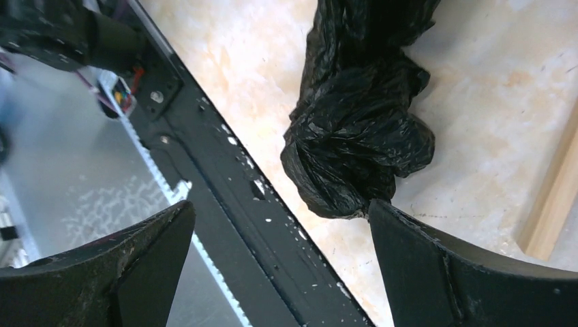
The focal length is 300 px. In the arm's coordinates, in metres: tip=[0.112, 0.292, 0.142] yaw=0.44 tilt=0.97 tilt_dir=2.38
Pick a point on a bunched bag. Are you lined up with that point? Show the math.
Bunched bag: at (357, 136)
Spot straight below the gripper: (323, 196)
Gap right in the picture ~ 0.026 m
Gap up in the picture ~ 0.040 m
Picture right, in the arm's axes = (cos(yaw), sin(yaw)) = (cos(0.44), sin(0.44)) = (0.905, 0.426)
Picture up, in the arm's axes = (-sin(yaw), cos(yaw)) = (-0.426, 0.905)
Move = gap right * picture right + gap up * picture up = 0.026 * (0.905, 0.426) + 0.040 * (-0.426, 0.905) = (0.006, 0.047) m
Target = tip + move = (0.112, 0.292) + (0.006, 0.047) = (0.118, 0.339) m
Distance to move = sqrt(0.006**2 + 0.047**2) = 0.047 m
Lined up (within 0.02 m)? 0.047 >= 0.02, so no
